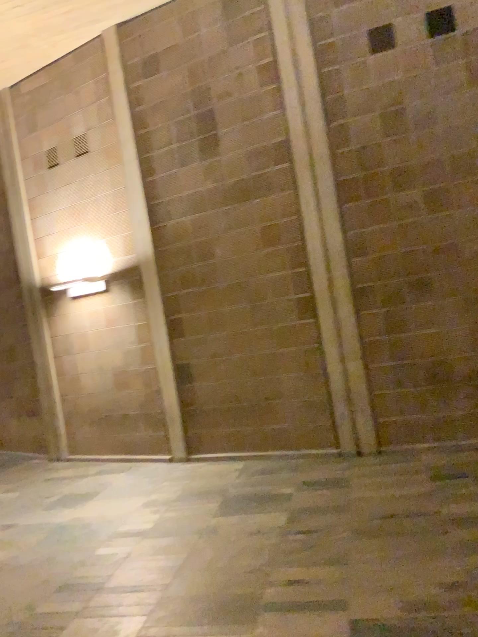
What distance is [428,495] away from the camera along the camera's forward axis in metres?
3.76

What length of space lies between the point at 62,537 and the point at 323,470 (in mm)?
2227

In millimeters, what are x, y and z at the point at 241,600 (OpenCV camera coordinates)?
(19, 1517, 2781)

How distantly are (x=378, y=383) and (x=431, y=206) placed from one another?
1.67 metres

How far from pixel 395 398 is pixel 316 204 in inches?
76.8

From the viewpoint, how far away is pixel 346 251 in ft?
16.1

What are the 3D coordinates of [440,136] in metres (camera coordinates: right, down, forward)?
(1.78, -1.54, 4.65)

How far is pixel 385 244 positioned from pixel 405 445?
186 centimetres

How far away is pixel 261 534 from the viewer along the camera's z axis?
3549 millimetres

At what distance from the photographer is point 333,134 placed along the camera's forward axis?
4.95m

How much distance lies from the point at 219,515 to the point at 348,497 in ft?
3.23

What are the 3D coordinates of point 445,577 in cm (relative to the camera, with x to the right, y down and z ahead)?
(106, 136, 269)

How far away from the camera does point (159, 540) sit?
12.2ft

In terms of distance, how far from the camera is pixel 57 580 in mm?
3371

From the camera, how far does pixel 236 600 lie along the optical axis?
2787mm

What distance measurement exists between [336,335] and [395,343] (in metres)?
0.54

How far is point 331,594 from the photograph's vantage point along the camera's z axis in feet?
8.84

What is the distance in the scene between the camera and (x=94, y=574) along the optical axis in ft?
11.0
